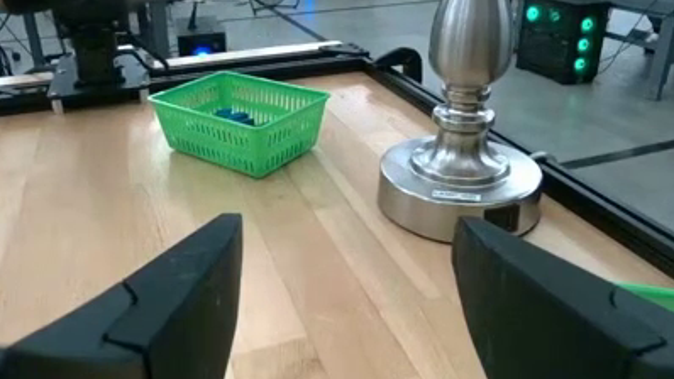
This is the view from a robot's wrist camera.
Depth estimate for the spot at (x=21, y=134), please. approx. 59.7 centimeters
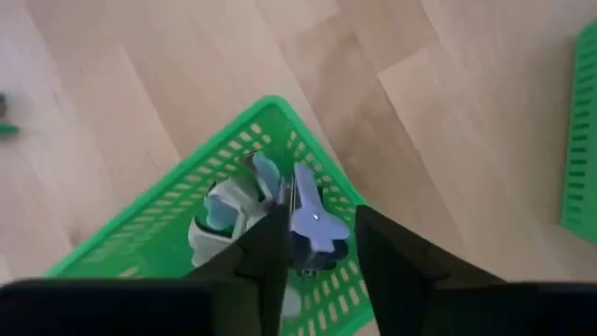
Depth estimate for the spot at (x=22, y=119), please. approx. 20.4 centimeters
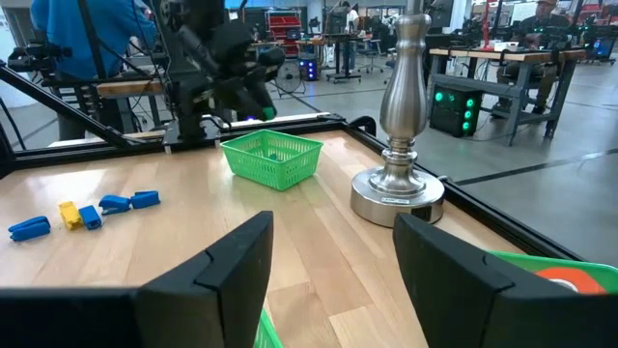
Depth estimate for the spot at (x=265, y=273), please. approx. 9.4 centimeters
